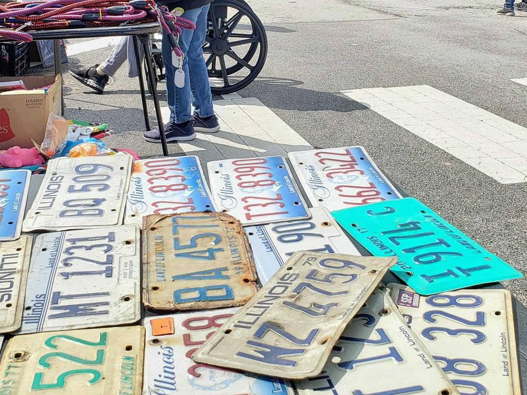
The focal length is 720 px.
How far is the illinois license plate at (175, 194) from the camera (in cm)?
234.8
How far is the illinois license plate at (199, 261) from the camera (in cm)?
192.3
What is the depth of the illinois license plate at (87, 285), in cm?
181.3
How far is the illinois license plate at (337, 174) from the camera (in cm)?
247.5
